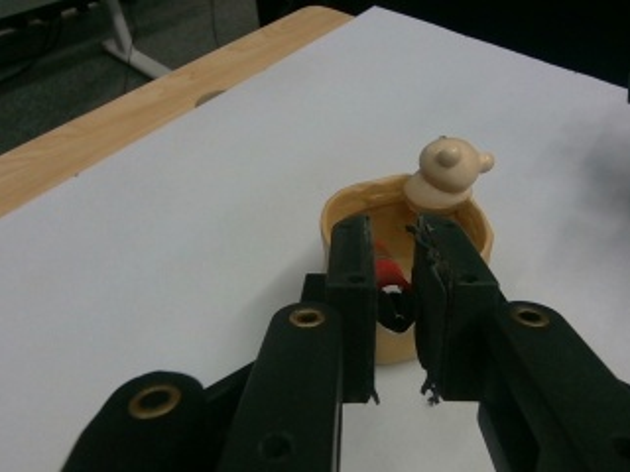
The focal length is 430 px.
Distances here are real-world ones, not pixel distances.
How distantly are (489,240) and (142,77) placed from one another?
5.744 ft

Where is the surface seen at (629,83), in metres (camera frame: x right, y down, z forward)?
(0.221, -0.108, 0.280)

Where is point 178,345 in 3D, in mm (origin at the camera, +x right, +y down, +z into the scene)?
(-74, 60, 240)

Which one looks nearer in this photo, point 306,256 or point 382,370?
point 382,370

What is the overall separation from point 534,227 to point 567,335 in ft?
0.833

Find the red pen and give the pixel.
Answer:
[388, 270]

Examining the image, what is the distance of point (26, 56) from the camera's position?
1.763 m

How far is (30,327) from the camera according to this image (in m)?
0.250

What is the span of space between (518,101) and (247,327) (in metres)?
0.327

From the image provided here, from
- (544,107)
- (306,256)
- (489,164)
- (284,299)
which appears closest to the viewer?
(489,164)

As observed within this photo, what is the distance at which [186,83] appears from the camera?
0.454m

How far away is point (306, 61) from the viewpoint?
1.449ft

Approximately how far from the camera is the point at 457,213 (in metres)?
0.205

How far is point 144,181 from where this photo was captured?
326 millimetres

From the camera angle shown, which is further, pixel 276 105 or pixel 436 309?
pixel 276 105

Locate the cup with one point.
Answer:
(349, 207)

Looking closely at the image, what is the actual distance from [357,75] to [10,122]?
4.912 ft

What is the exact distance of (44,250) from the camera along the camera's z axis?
286 millimetres

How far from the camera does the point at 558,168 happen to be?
1.080ft
